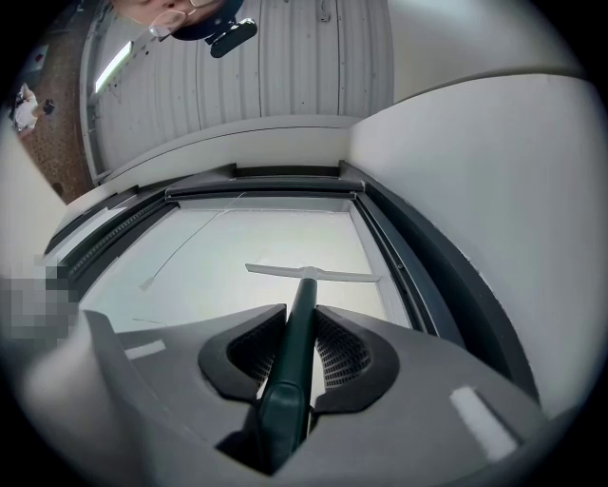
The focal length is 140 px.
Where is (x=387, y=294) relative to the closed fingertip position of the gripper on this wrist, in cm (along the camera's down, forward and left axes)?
(3.3, 9.3, -13.3)

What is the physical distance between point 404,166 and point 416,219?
0.157m

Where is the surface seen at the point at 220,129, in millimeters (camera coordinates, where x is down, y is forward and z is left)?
(-927, 947, 722)

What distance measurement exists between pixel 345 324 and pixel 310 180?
0.426 m

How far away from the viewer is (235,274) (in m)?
0.261

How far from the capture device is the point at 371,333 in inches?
2.40

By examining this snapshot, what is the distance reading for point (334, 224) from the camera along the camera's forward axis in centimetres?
42.0

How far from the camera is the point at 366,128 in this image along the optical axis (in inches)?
19.77

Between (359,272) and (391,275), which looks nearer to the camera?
(391,275)

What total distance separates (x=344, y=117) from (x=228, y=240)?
1.160 m

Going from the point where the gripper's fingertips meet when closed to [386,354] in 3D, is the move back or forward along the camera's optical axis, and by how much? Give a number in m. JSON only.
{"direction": "back", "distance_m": 0.061}

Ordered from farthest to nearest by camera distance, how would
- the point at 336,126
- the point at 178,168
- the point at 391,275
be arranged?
the point at 178,168
the point at 336,126
the point at 391,275

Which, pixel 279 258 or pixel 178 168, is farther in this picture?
pixel 178 168

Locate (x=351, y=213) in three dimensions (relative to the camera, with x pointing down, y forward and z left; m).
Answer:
(-0.080, 0.434, -0.143)

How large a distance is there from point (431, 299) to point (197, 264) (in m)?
0.410

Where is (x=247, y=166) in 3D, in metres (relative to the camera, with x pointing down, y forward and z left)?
(-0.589, 1.061, 0.477)

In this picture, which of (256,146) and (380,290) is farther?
(256,146)

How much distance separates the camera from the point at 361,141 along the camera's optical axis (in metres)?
0.584

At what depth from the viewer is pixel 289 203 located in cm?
46.6

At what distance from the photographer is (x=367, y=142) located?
50.9 cm

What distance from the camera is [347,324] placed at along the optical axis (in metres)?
0.072

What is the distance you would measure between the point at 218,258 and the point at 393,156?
508mm

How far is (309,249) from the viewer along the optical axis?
324 millimetres

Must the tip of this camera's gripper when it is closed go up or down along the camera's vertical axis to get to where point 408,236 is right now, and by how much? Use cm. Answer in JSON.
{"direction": "up", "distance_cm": 5.8}

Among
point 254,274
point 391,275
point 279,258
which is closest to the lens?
point 391,275

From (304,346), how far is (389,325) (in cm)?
5.2

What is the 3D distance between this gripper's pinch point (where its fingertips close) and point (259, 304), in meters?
0.133
